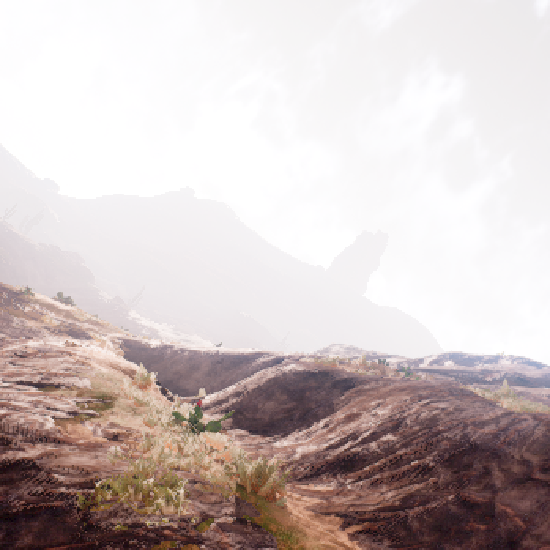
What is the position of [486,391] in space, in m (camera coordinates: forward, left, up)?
(9.22, -3.79, -2.07)

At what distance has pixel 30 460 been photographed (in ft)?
12.8

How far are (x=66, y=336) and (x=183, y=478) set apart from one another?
18.7 metres

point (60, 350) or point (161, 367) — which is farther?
point (161, 367)

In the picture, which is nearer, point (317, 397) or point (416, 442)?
point (416, 442)

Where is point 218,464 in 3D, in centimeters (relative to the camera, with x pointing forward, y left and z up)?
(469, 53, -172)

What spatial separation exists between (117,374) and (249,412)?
16.1 ft

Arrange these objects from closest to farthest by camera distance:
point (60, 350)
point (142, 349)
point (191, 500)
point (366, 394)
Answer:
point (191, 500) < point (60, 350) < point (366, 394) < point (142, 349)

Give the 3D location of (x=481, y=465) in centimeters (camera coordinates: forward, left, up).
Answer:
(597, -238, -219)

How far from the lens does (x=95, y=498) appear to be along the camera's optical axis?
11.5 feet

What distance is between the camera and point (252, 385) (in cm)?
1238

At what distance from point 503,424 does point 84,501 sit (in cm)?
536

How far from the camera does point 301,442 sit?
8.55 m

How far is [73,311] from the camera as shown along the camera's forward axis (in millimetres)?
25354

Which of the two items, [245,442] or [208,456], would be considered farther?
[245,442]

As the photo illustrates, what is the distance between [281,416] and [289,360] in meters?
5.04

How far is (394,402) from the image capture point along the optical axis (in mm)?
8692

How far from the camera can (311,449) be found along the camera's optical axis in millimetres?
7492

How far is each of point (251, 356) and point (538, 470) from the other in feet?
49.1

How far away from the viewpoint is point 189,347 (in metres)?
22.9

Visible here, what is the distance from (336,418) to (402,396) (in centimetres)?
124

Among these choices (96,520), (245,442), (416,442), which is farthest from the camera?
(245,442)

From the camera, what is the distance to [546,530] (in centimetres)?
503
